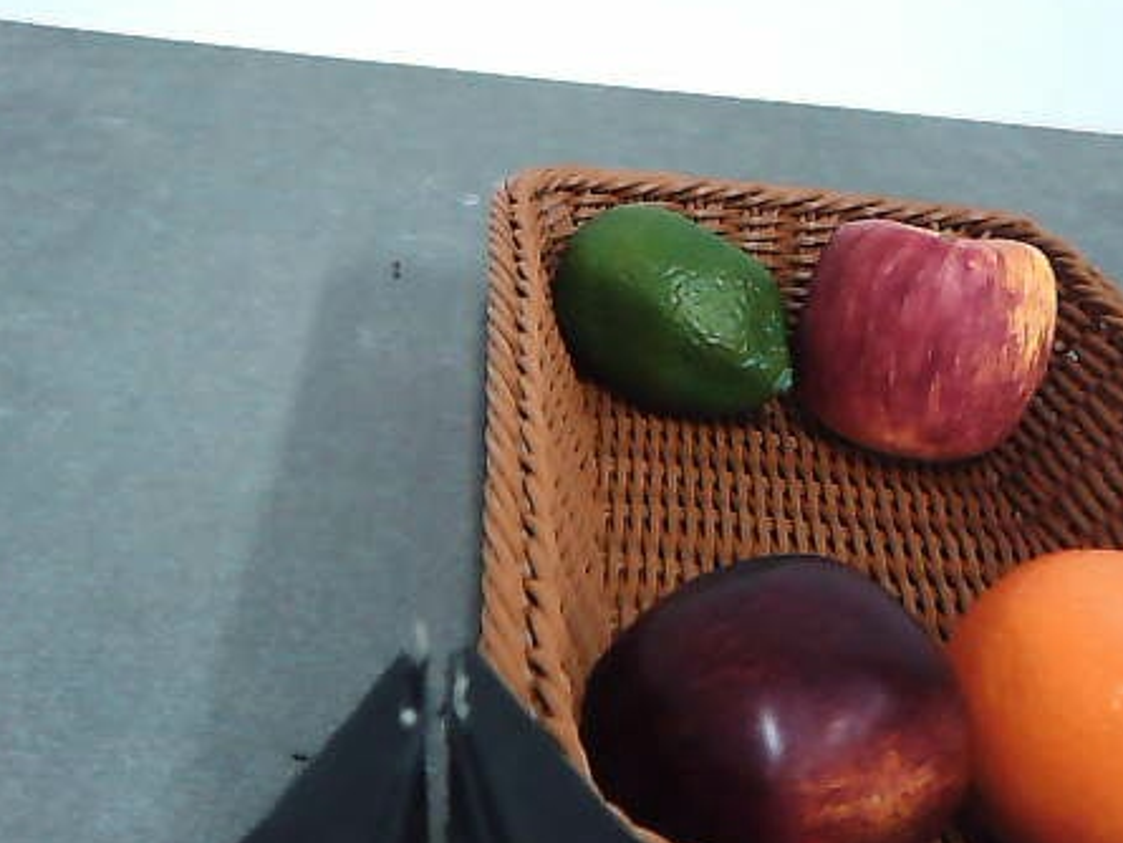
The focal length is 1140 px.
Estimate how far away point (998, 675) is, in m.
0.22
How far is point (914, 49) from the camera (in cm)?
69.5
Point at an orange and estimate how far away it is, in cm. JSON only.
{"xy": [1099, 715], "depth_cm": 20.5}
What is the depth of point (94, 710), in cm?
26.5
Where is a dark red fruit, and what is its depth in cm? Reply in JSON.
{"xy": [776, 710], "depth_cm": 19.6}
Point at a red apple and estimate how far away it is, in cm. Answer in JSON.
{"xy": [924, 336], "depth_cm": 32.4}
